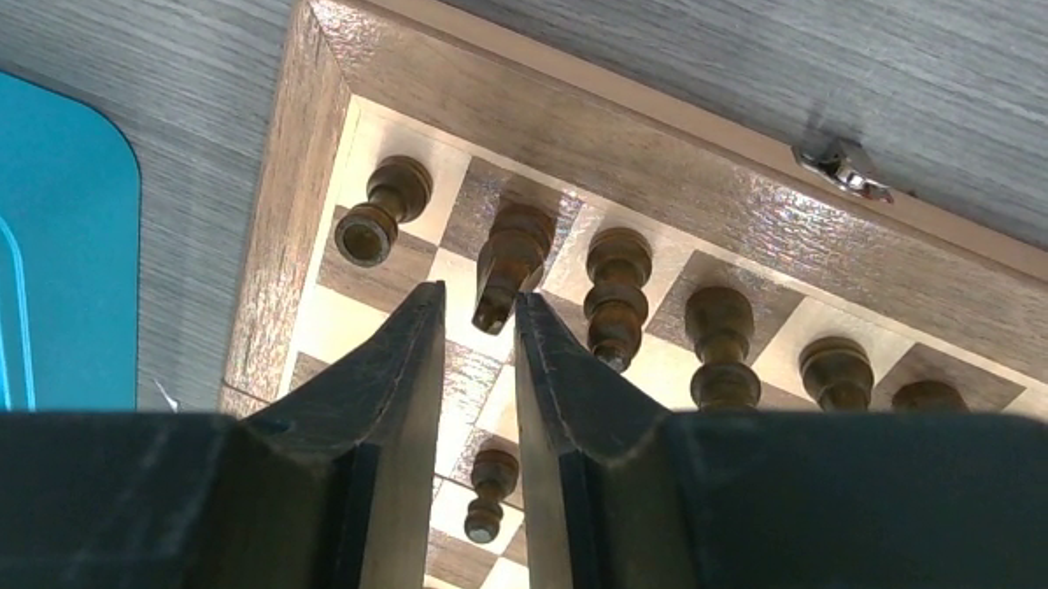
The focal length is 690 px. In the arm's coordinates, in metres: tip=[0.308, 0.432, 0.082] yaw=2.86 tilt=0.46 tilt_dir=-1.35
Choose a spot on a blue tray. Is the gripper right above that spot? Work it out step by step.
Blue tray: pixel (34, 179)
Where the gripper would land: (483, 286)
Error right in the picture ≈ -0.138 m
Error up in the picture ≈ 0.004 m
Picture right, in the arm's axes = (cos(yaw), sin(yaw)) = (cos(2.86), sin(2.86)) = (-0.961, 0.278)
Picture up, in the arm's axes = (-sin(yaw), cos(yaw)) = (-0.278, -0.961)
Move = error right × picture right + error up × picture up = -0.138 × (-0.961, 0.278) + 0.004 × (-0.278, -0.961) = (0.132, -0.042) m
New position = tip + move = (0.308, 0.432) + (0.132, -0.042) = (0.440, 0.390) m
Distance to move = √(0.132² + (-0.042)²) = 0.139 m
Lined up (within 0.02 m)? 0.139 ≥ 0.02, so no
